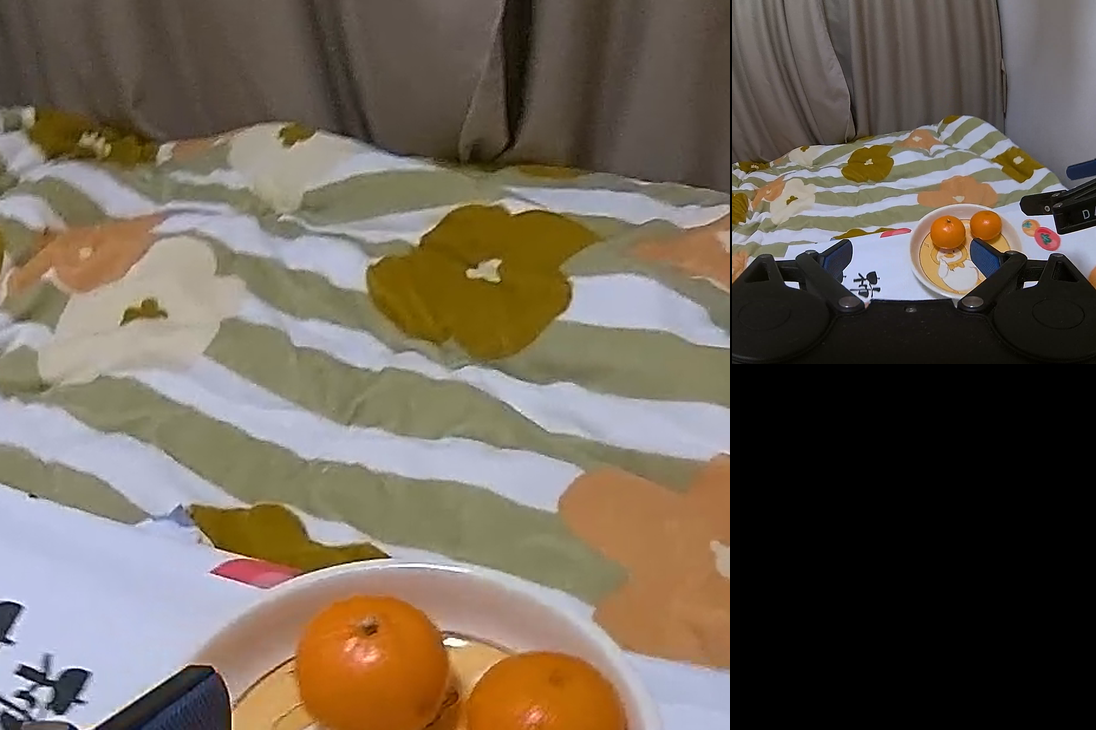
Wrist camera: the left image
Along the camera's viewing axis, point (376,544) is 694 millimetres out.
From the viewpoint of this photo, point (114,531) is 476 millimetres away.
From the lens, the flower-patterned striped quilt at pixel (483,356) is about 883 millimetres away.
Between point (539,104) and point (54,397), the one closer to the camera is point (54,397).
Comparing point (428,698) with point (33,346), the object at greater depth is point (33,346).
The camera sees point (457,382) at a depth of 850 millimetres.
